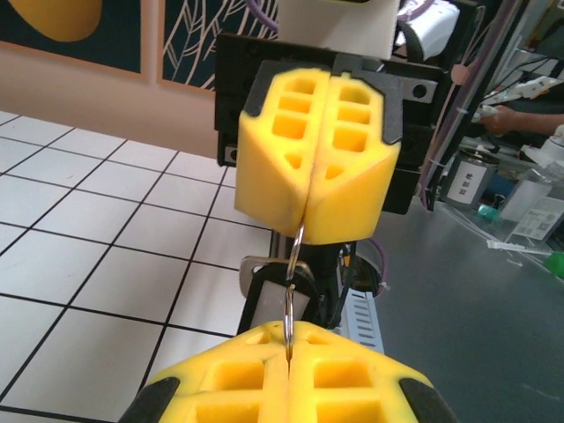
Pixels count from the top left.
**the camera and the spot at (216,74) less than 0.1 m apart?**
no

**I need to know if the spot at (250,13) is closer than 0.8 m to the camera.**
yes

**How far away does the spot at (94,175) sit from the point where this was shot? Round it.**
0.55 m

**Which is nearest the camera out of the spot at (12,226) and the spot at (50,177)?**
the spot at (12,226)

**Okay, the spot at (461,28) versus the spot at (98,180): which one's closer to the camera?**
the spot at (461,28)

